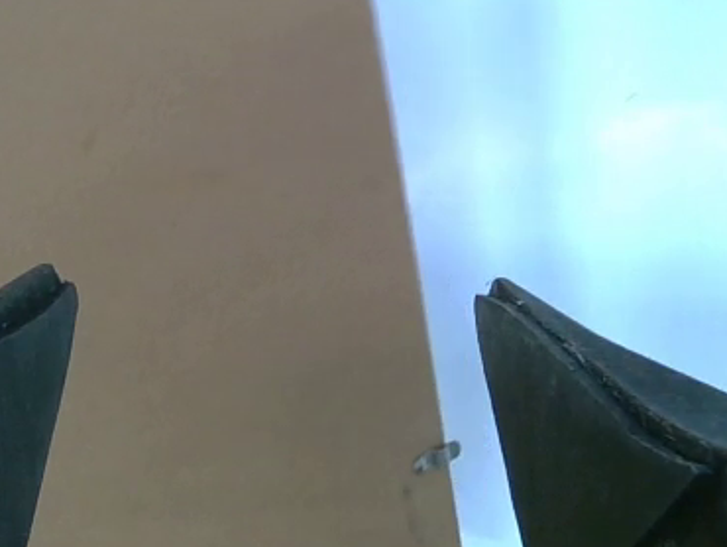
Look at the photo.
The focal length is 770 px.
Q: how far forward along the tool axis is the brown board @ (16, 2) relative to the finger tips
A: 12.0 centimetres
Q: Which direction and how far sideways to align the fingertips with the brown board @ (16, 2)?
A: left: 8.2 centimetres
